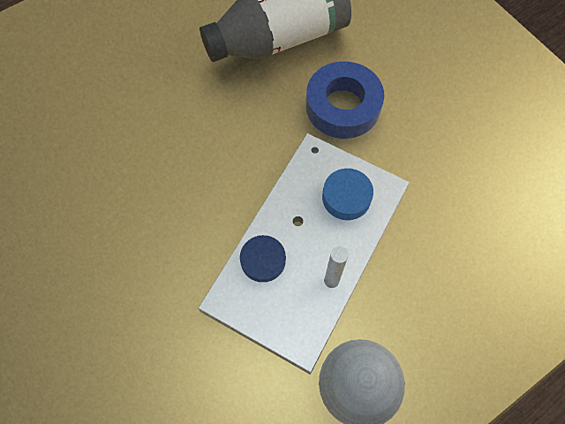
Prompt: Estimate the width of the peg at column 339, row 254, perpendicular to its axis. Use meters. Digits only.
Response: 0.01

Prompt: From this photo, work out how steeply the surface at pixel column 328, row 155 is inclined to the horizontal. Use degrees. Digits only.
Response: 0

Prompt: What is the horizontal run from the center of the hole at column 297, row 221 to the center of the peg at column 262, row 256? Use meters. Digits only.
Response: 0.04

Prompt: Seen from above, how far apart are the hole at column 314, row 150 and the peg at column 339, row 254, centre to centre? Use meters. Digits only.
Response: 0.11

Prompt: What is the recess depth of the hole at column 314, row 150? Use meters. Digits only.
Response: 0.01

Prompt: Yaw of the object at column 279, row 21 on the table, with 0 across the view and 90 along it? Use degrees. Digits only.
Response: 25

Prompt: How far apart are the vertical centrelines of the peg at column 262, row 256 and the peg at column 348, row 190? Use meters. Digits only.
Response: 0.08

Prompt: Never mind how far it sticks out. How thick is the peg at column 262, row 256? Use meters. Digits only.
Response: 0.03

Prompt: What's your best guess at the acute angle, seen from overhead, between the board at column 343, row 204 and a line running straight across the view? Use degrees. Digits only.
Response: 61

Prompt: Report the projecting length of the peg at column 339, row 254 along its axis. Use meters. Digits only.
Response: 0.06

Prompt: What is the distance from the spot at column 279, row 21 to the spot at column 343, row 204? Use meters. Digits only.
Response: 0.16

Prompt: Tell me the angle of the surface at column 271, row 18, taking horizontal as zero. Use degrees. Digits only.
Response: 35

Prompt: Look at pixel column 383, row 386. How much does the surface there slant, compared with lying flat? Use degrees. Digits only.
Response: 23

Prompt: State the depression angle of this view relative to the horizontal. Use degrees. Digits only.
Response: 67

